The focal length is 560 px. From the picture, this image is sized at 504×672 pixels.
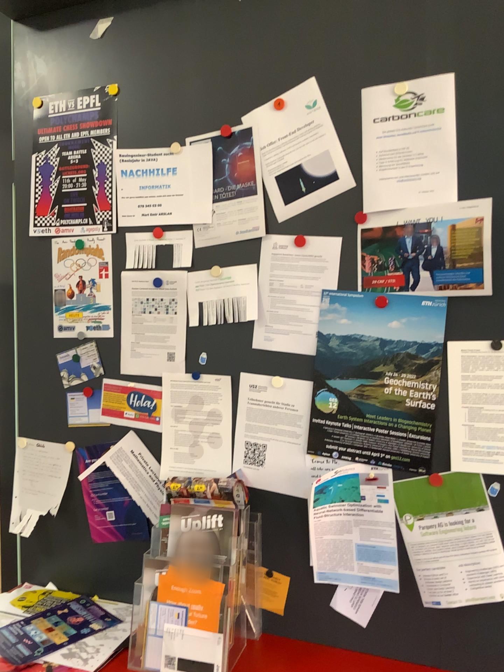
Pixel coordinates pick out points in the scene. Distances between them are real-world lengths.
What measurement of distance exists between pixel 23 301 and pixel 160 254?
0.96 meters

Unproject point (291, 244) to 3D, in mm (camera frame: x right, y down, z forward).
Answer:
(102, -213, 1411)

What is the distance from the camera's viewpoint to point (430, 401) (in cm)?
130

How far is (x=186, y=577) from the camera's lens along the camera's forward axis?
4.35ft

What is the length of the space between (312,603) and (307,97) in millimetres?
1267

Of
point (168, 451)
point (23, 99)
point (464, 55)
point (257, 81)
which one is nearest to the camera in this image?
point (464, 55)

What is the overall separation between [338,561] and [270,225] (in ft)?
2.81

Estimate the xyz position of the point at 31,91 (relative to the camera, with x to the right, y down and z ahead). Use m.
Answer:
(-0.68, -0.73, 1.72)

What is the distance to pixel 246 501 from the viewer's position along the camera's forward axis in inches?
58.2

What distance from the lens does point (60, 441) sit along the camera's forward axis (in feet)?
5.65

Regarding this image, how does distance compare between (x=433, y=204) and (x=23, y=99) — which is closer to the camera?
(x=433, y=204)

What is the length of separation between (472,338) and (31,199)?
1371 millimetres

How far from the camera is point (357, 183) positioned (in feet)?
4.44

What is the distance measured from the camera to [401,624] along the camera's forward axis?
1.33 metres

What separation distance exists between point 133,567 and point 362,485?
72 centimetres

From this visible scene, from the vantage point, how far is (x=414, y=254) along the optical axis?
4.23 ft

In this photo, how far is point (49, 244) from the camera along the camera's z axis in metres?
1.69

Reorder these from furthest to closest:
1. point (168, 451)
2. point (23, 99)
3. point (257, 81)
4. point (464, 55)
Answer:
point (23, 99) → point (168, 451) → point (257, 81) → point (464, 55)

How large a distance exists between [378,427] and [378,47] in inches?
35.7

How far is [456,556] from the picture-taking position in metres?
1.27

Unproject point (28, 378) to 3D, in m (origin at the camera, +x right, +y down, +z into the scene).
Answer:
(-0.89, 0.20, 2.24)

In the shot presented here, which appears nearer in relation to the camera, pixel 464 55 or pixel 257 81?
pixel 464 55
